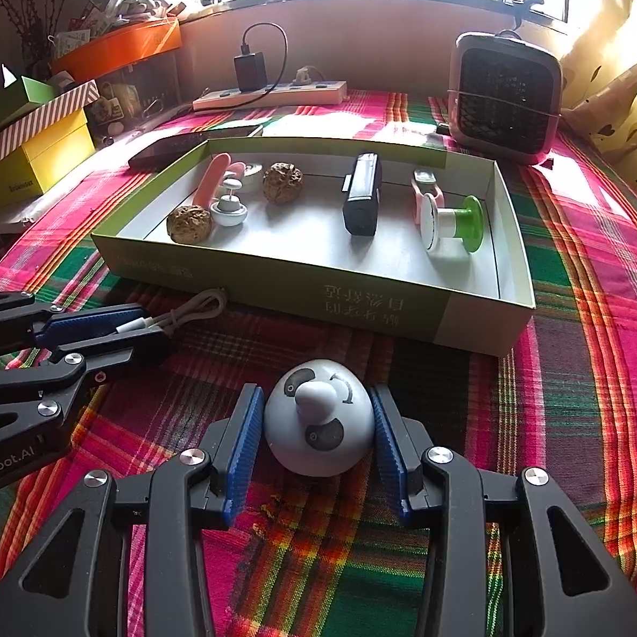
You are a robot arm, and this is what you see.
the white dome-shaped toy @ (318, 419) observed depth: 0.103 m.
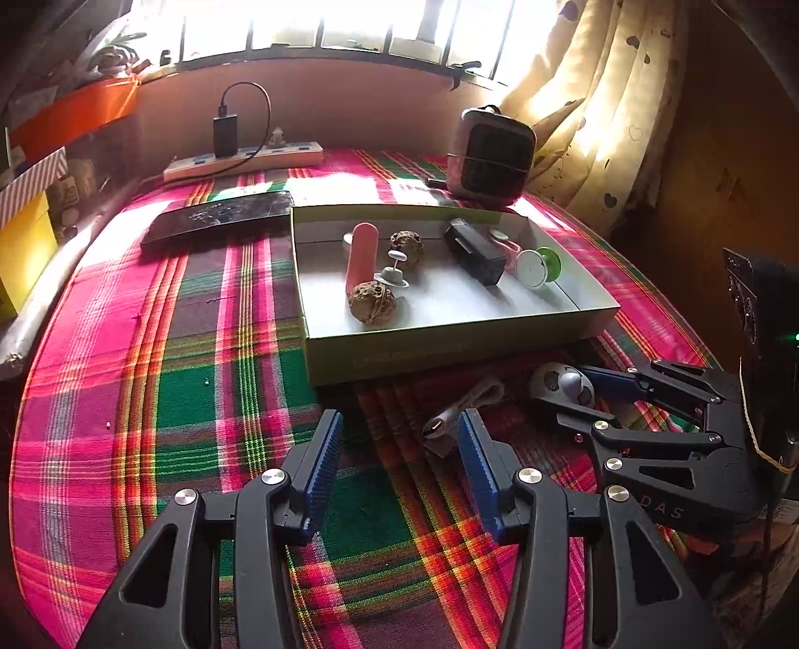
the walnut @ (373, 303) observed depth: 0.171 m.
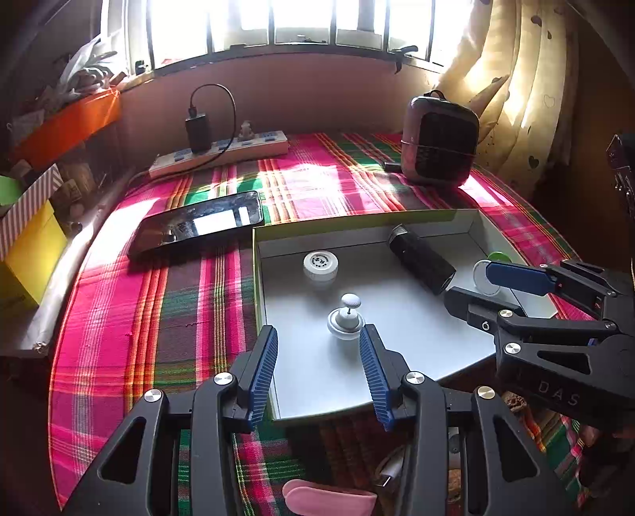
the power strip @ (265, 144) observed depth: 0.372 m.
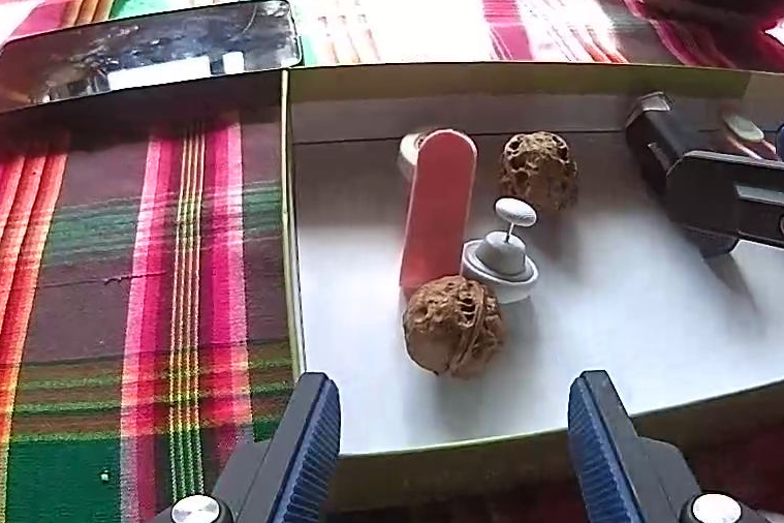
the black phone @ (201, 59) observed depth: 0.259 m.
